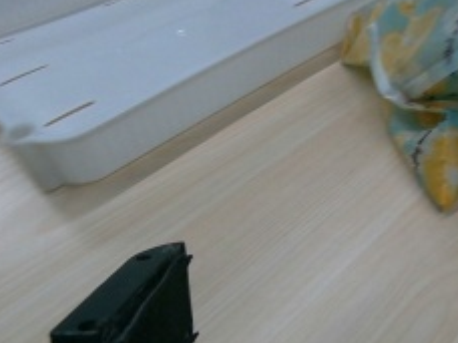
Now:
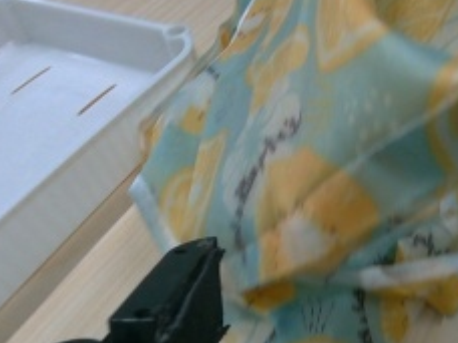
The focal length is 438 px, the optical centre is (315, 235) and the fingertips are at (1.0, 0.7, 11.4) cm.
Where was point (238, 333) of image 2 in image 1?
[405, 135]
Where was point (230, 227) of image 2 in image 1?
[445, 42]
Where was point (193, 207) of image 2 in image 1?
[410, 43]
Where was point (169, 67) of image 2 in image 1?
out of view
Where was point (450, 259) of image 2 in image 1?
out of view
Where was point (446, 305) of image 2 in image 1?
out of view
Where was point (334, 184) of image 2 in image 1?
out of view
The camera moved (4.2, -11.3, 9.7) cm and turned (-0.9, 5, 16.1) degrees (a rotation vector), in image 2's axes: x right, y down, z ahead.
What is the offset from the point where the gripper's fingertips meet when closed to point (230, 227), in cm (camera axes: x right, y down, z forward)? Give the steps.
Match in image 1: (445, 42)
Lens distortion: small
Corrected for the turn = (445, 42) rotated by (0.9, -5, -16.1) degrees = (347, 14)
Disparity in y = 14 − 227 = -213 px
Pixels from centre = 14 − 235 = -221 px
Depth = (focal length × move down − pixels from centre × move ahead) / disparity = (438 × (-11.3) − (-221) × 9.7) / (-213) = (-4949.4 − (-2143.7)) / (-213) = -2805.7 / (-213) = 13.2 cm
Right of the camera = (x − centre x) × depth / focal length = (230 − 315) × 13.2 / 438 = -2.6 cm
Down from the camera = (y − centre y) × depth / focal length = (227 − 235) × 13.2 / 438 = -0.2 cm
From the fingertips = (right, down, depth) − fingertips = (-2.6, -0.2, 13.2) − (1.0, 0.7, 11.4) = (-3.6, -0.9, 1.8) cm
Would closing now pinch that exact spot? no
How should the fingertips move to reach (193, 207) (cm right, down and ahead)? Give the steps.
Match in image 1: (410, 43)
Lens distortion: small
Corrected for the turn = (410, 43) rotated by (0.9, -5, -16.1) degrees = (314, 23)
Disparity in y = 23 − 207 = -184 px
Pixels from centre = 23 − 235 = -212 px
Depth = (focal length × move down − pixels from centre × move ahead) / disparity = (438 × (-11.3) − (-212) × 9.7) / (-184) = (-4949.4 − (-2056.4)) / (-184) = -2893 / (-184) = 15.7 cm
Right of the camera = (x − centre x) × depth / focal length = (193 − 315) × 15.7 / 438 = -4.4 cm
Down from the camera = (y − centre y) × depth / focal length = (207 − 235) × 15.7 / 438 = -1.0 cm
From the fingertips = (right, down, depth) − fingertips = (-4.4, -1.0, 15.7) − (1.0, 0.7, 11.4) = (-5.4, -1.7, 4.3) cm
Would closing now pinch that exact spot? no
